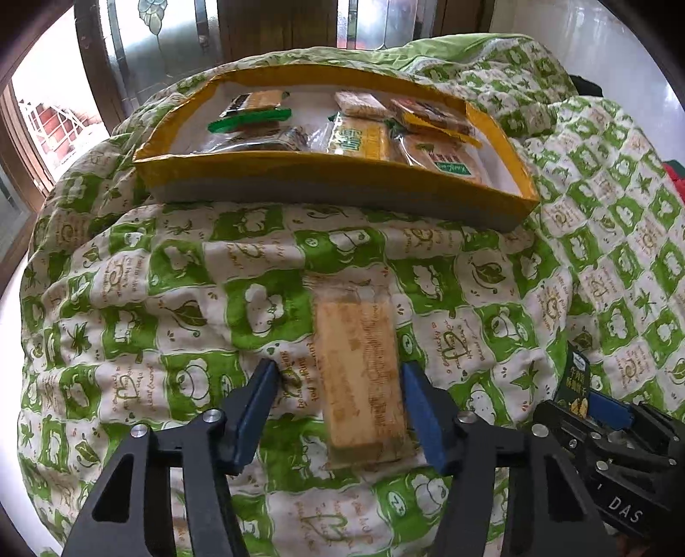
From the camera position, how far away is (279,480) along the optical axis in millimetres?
97

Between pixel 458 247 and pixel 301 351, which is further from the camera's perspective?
pixel 458 247

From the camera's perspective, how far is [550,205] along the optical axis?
18.5 centimetres

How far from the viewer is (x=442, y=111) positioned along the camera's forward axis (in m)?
0.207

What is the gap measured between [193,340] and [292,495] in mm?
91

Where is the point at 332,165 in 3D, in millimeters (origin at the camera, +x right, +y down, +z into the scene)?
(-4, -71, 130)

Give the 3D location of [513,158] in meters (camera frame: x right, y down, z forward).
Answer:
(0.150, -0.117, 0.165)

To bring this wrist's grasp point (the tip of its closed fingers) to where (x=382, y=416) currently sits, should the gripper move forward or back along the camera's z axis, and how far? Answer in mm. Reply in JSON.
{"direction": "back", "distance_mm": 28}

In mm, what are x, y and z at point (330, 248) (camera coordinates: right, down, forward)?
(-4, -23, 128)

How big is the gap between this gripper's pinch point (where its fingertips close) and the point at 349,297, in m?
0.035

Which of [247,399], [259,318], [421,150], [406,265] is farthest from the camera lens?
[421,150]

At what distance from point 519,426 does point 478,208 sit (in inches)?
5.59

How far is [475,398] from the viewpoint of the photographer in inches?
4.75

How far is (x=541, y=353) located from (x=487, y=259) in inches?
2.81

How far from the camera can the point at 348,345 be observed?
11.2 cm

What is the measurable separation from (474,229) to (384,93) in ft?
0.657

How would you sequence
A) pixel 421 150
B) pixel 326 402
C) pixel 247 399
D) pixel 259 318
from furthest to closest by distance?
1. pixel 421 150
2. pixel 259 318
3. pixel 326 402
4. pixel 247 399

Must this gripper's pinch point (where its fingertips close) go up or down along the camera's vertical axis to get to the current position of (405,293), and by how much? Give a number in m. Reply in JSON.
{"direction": "up", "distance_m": 0.036}

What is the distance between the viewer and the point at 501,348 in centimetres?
13.2

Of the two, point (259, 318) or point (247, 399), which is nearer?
point (247, 399)

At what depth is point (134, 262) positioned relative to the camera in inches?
4.93

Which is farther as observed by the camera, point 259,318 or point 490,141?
point 490,141

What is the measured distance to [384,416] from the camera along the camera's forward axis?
102mm

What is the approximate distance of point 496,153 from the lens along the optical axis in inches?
7.35

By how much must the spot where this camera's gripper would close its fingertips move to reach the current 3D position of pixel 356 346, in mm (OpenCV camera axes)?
(8, -13, -18)

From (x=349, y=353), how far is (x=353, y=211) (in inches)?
3.65

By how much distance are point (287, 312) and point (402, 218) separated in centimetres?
9.7
